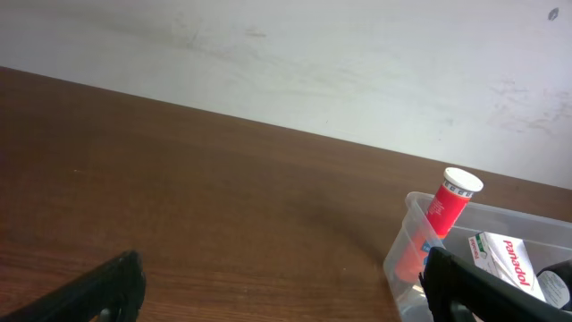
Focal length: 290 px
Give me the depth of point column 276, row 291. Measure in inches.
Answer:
11.0 inches
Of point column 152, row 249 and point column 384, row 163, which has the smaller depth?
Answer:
point column 152, row 249
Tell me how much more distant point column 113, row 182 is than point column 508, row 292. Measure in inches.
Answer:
11.7 inches
